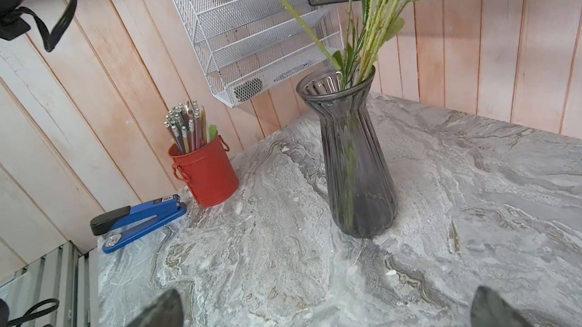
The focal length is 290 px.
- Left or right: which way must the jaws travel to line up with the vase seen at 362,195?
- Right
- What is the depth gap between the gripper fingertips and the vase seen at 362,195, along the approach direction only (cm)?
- 25.4 cm
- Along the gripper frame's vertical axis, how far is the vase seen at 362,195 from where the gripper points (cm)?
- Down 14.9 cm
